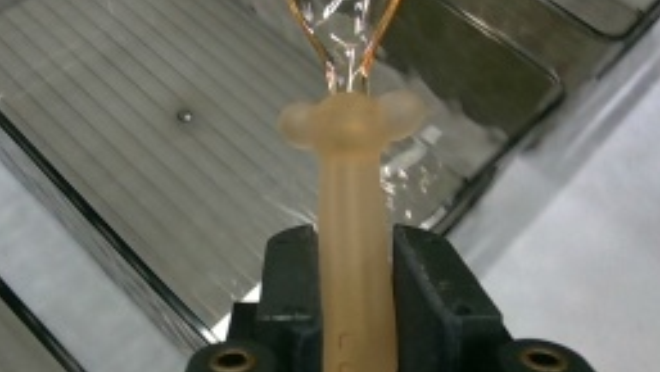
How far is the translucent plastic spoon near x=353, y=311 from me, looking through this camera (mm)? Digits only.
87
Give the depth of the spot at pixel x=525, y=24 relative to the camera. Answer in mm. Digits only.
236
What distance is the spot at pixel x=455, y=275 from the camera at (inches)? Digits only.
3.3
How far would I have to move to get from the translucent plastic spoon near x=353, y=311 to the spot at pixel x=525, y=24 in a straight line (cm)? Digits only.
18.7
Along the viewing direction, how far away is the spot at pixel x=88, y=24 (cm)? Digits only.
29.2
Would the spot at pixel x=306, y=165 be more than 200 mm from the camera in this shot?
yep
